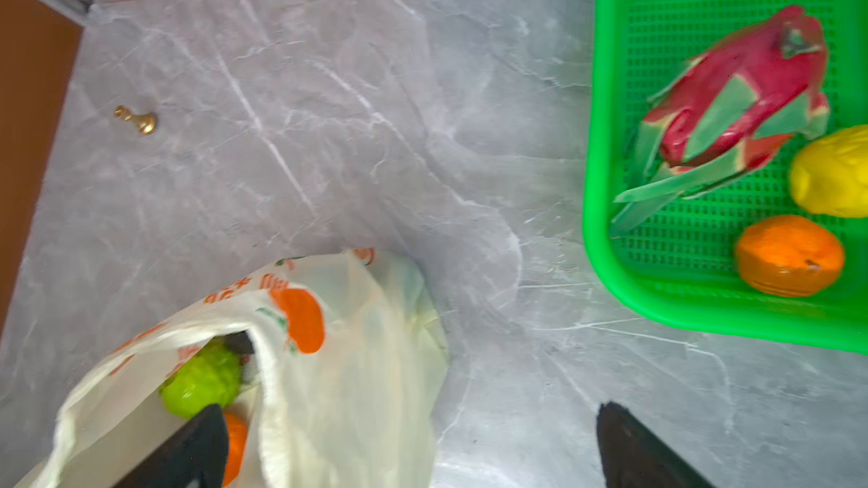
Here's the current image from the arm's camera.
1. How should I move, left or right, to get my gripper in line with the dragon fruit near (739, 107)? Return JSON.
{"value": "right"}
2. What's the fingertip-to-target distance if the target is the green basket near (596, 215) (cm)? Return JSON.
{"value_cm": 22.8}
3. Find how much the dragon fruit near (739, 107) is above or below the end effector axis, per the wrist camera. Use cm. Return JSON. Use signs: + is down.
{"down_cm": -3.6}
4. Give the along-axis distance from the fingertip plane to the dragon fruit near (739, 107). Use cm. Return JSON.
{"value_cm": 19.7}
